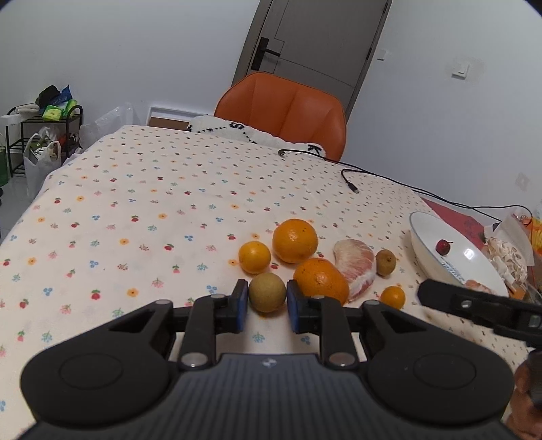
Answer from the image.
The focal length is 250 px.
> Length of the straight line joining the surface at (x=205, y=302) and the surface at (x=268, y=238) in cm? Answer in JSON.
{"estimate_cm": 14.3}
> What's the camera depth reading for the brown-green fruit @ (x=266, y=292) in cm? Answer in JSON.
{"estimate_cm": 14.8}
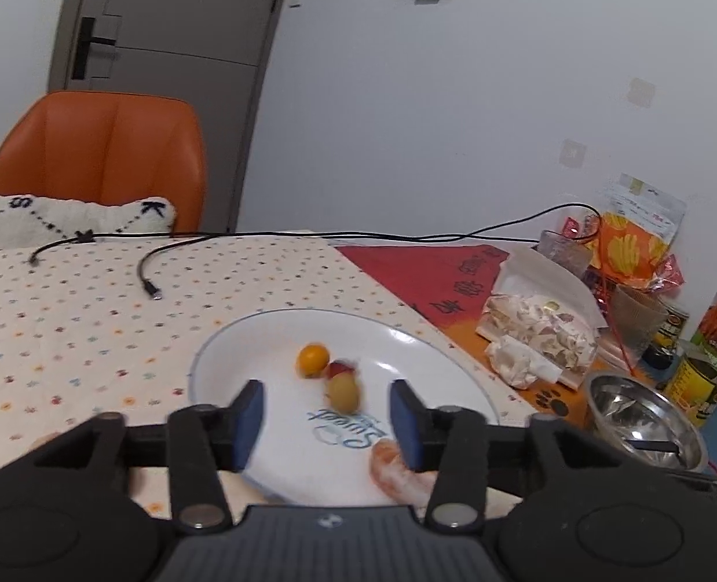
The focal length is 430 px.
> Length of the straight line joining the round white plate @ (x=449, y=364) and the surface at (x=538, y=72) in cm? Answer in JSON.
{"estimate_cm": 77.3}
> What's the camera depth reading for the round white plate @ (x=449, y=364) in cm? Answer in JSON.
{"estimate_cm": 33.5}
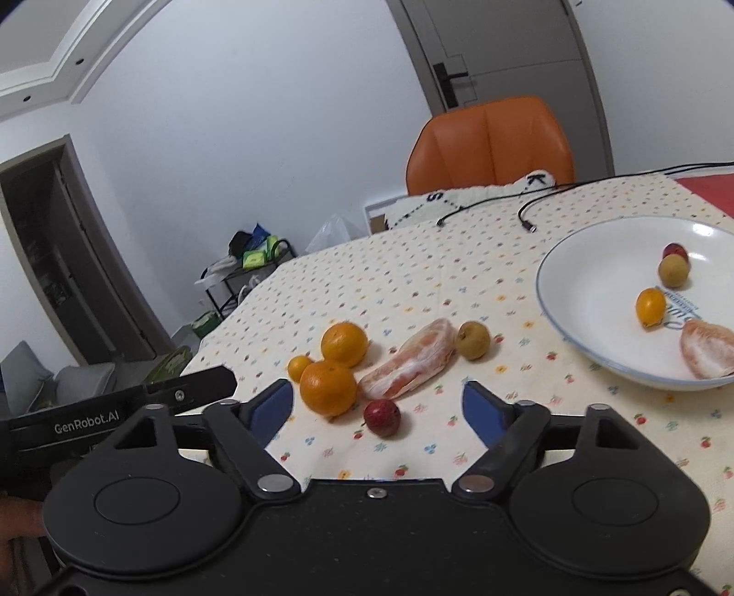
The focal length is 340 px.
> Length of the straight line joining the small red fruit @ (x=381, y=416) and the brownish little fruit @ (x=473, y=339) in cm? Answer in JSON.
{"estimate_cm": 8.2}
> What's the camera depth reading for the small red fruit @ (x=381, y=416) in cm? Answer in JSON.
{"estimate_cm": 20.0}
